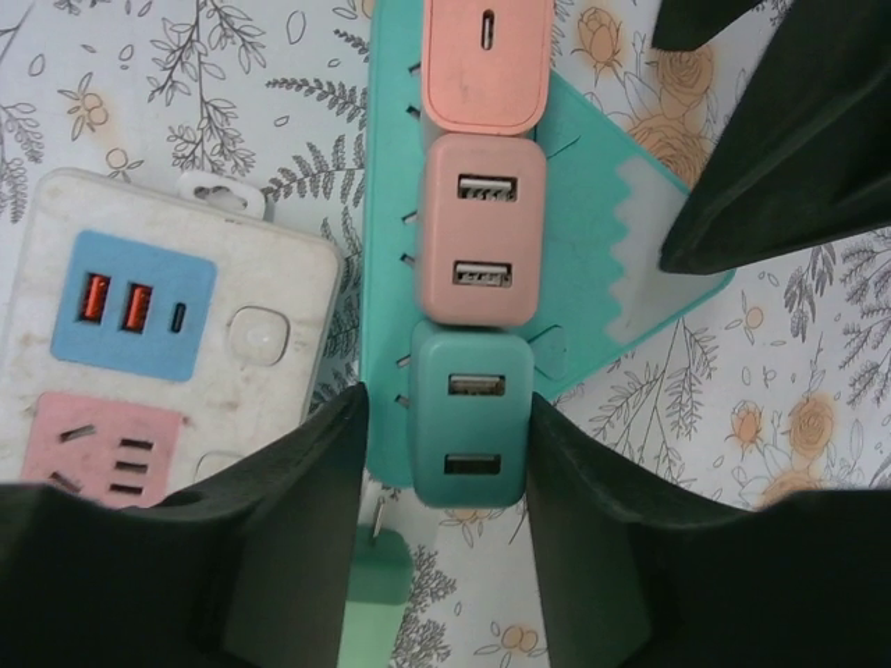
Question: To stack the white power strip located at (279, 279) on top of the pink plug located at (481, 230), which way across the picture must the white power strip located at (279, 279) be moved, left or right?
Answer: right

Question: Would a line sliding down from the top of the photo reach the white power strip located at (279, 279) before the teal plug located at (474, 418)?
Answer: yes

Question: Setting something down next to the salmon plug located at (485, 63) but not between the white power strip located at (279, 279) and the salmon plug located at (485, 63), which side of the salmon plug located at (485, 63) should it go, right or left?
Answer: right

